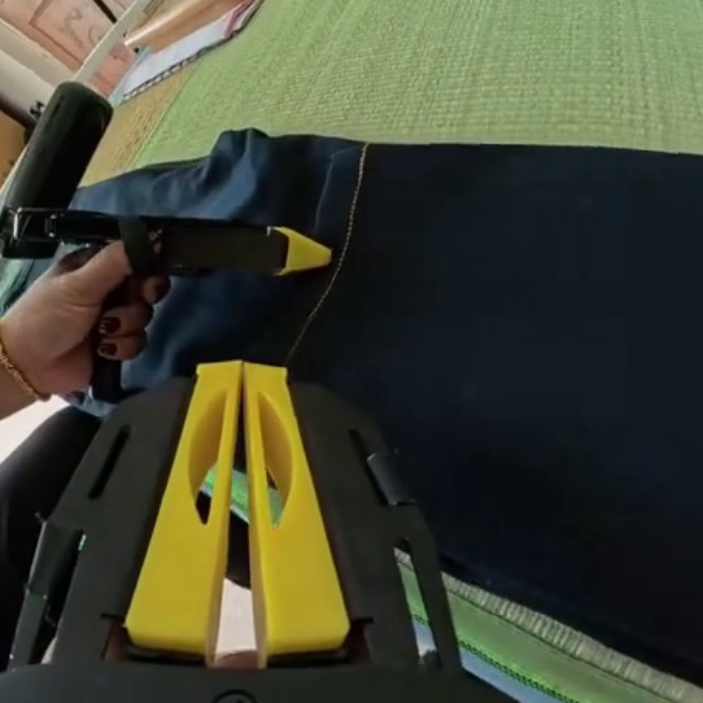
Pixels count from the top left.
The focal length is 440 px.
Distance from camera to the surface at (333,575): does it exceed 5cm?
Yes.
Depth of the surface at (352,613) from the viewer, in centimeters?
Roughly 6.3cm.
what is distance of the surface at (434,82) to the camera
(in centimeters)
Roughly 41.3cm.
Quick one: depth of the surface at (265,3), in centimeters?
Roughly 72.6cm.
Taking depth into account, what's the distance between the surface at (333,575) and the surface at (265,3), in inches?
Roughly 39.5in.
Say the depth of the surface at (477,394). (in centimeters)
Roughly 25.5cm.
